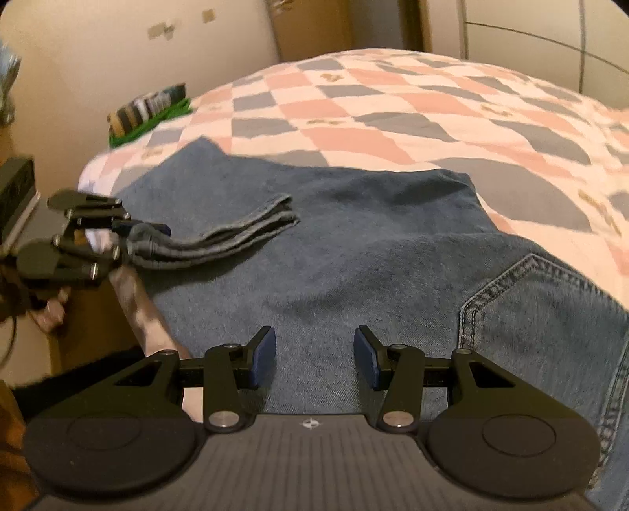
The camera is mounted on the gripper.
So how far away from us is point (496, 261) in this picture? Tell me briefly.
Close to 15.0 cm.
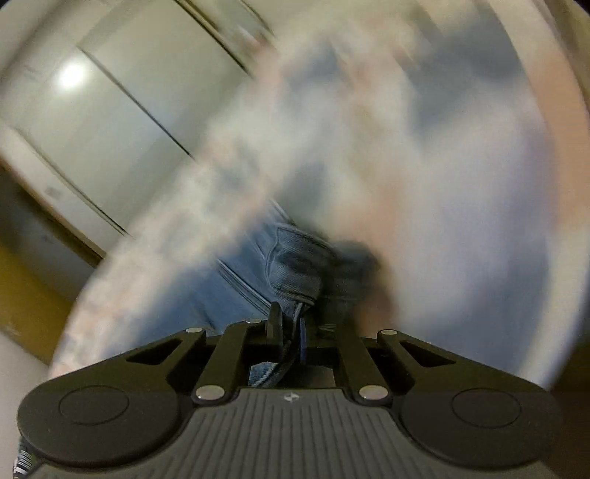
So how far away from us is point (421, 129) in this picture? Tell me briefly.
Close to 18.6 cm.
